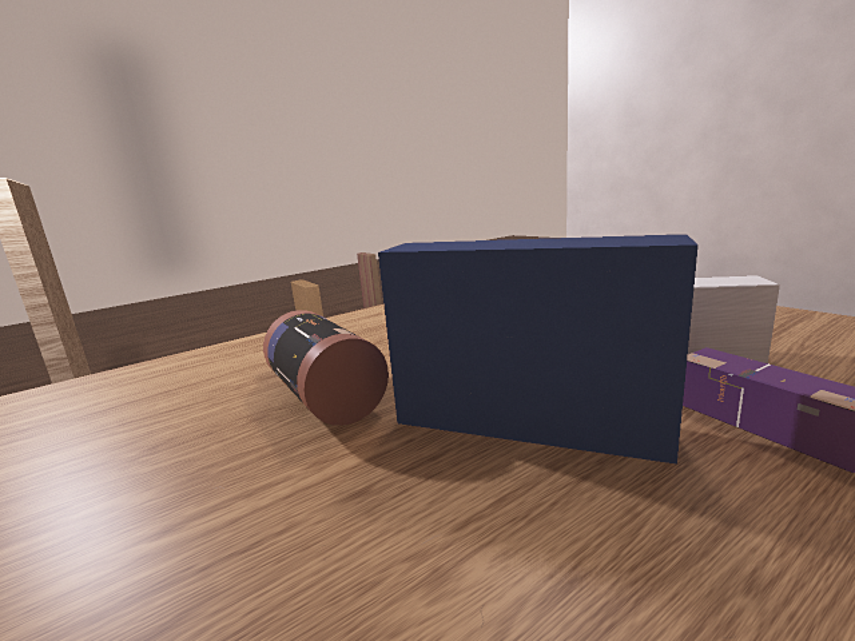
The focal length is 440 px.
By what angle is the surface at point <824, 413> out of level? 90°
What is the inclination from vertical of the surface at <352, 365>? 0°
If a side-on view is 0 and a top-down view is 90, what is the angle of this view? 17°
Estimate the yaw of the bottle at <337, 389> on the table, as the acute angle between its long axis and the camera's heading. 32°
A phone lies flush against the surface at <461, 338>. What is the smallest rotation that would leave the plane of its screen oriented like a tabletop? 90°
